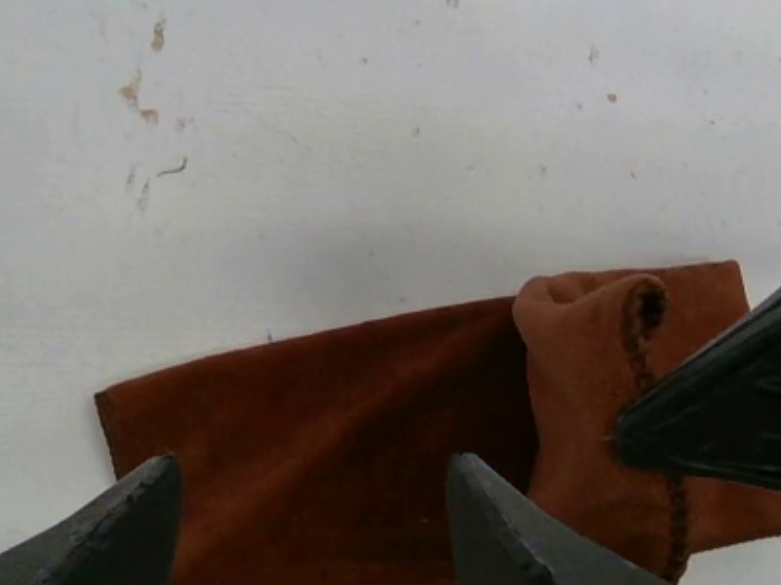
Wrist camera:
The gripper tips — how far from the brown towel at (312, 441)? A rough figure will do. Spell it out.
eight inches
